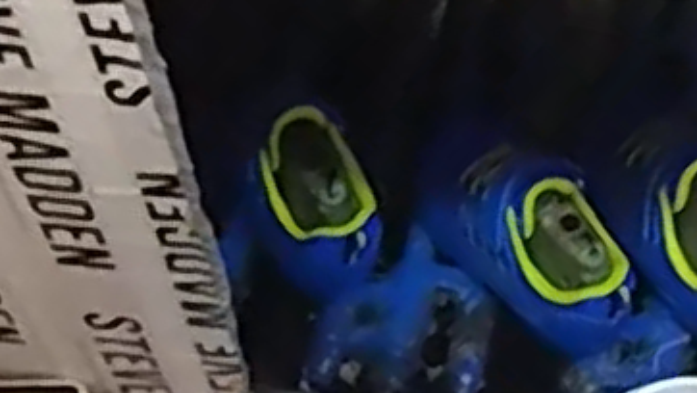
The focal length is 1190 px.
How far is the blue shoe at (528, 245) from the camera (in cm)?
61.1
